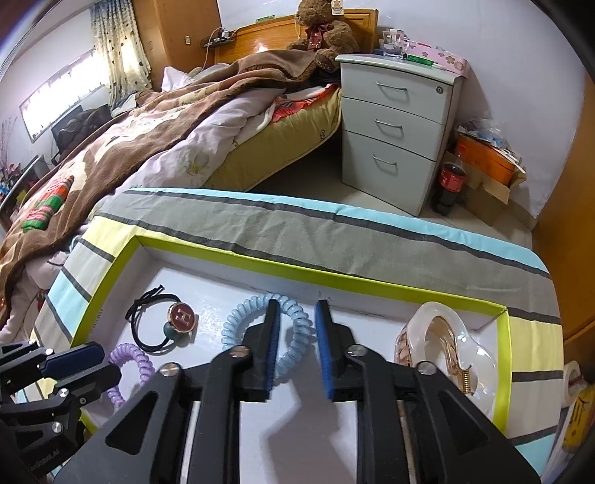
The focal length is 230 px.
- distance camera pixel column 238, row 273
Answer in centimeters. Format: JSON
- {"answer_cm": 14.6}
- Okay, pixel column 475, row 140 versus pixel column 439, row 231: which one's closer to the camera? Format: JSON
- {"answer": "pixel column 439, row 231"}
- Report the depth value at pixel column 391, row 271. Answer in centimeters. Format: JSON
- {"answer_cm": 15.4}
